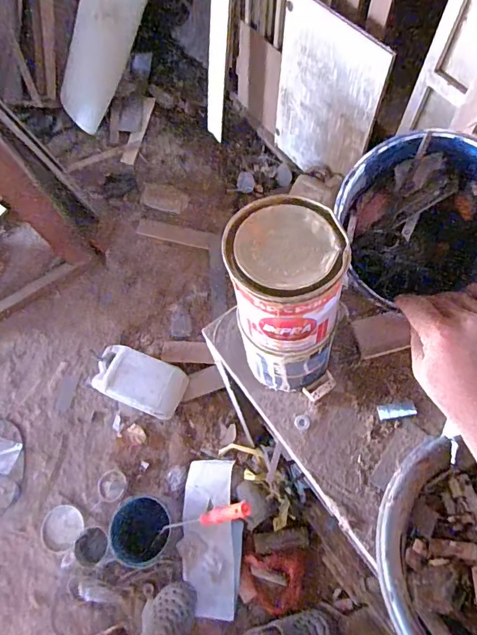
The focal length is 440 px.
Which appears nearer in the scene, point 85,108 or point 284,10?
point 284,10

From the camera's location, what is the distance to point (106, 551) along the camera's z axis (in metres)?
1.428

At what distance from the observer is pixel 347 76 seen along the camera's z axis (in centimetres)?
139.4

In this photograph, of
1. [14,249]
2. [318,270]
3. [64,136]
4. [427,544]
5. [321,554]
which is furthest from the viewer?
[64,136]

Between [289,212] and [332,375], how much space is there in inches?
10.18

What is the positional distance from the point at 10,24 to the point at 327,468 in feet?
8.039

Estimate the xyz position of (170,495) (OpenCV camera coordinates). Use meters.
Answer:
(-0.220, 0.584, 1.485)

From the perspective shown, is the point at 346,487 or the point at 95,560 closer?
the point at 346,487

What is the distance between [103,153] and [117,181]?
22.9 centimetres

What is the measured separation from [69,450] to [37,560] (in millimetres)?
340

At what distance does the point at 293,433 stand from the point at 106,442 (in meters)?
1.234

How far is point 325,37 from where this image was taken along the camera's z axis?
54.41 inches

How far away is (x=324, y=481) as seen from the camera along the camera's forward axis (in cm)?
51.8

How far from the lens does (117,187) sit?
202.8 cm

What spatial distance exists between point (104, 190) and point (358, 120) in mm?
1171

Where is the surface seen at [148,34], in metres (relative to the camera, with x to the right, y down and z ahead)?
(-0.479, -1.509, 2.291)

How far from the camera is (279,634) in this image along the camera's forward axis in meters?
1.248

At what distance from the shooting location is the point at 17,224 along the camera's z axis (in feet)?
6.389

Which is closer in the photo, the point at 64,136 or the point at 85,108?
the point at 85,108

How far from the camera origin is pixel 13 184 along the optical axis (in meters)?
1.842

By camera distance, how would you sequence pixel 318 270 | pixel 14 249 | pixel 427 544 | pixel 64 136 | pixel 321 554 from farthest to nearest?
pixel 64 136, pixel 14 249, pixel 321 554, pixel 427 544, pixel 318 270

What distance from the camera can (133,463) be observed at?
1576 mm

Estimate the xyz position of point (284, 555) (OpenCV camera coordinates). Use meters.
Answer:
(0.142, 0.709, 1.336)
